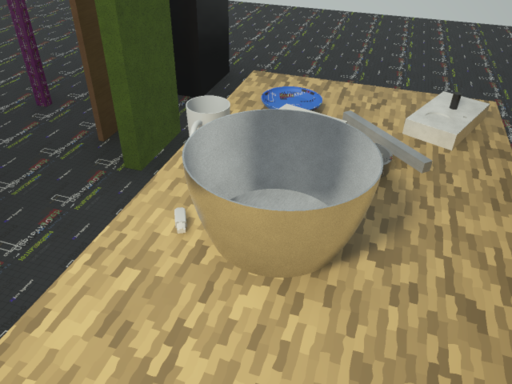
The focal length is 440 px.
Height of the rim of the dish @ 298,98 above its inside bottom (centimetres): 1.7
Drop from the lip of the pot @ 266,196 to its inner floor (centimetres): 12.5
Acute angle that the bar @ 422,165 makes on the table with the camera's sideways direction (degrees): 62
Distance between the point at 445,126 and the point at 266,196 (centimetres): 40.1
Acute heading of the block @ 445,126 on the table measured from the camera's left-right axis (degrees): 49
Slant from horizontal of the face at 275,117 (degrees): 87
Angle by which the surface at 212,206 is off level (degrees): 84
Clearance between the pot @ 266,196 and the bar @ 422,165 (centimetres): 19.3
